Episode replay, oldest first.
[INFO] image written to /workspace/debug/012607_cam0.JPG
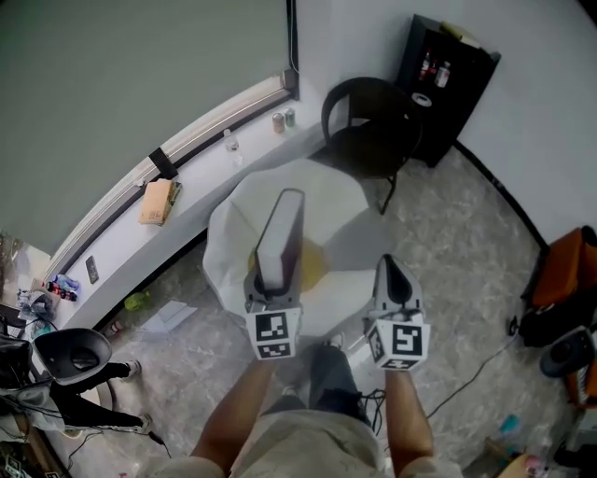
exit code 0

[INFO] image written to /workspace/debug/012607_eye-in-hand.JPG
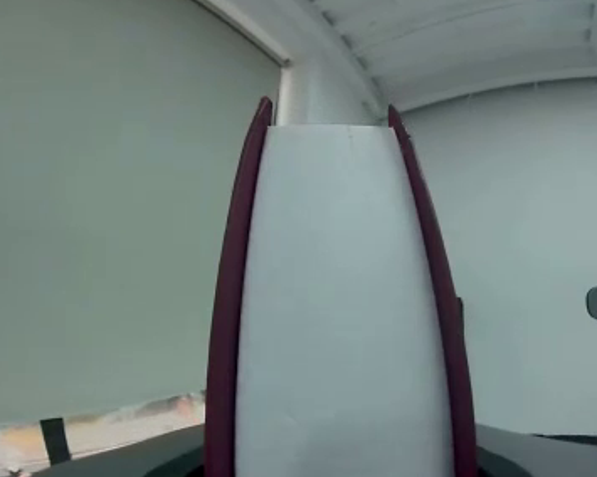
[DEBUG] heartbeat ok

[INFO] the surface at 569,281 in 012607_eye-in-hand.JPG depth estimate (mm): 1061
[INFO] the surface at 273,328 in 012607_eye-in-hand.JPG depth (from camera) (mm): 80
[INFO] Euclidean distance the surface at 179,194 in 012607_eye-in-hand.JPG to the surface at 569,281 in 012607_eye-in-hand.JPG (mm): 2209
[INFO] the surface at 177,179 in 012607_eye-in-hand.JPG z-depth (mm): 1010
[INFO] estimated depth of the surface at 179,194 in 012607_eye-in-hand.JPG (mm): 1009
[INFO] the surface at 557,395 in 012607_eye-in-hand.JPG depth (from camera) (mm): 895
